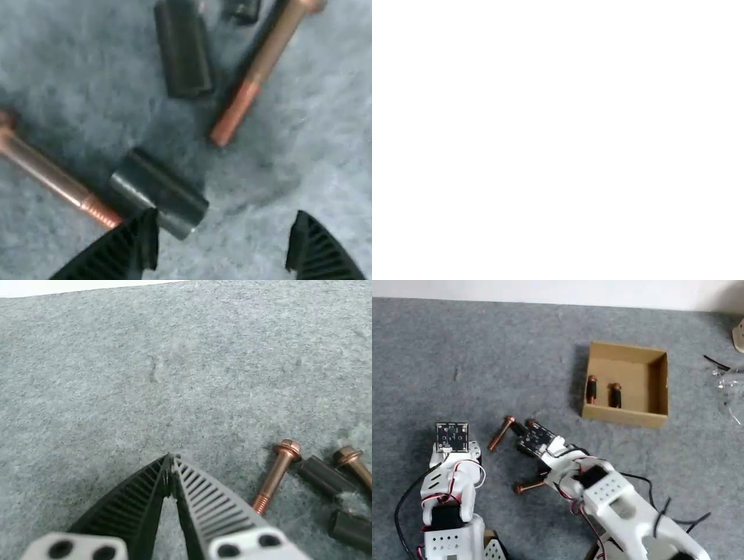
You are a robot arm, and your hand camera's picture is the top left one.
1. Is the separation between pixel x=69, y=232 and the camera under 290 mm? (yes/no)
Yes.
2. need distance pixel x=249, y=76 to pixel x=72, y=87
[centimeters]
That's roughly 6.5 cm.
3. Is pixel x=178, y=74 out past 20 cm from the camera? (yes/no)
No.
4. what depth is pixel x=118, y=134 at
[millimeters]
Around 140 mm.
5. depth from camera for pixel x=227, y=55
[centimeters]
Roughly 14.7 cm.
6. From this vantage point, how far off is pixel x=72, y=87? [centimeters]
That's 13.9 cm.
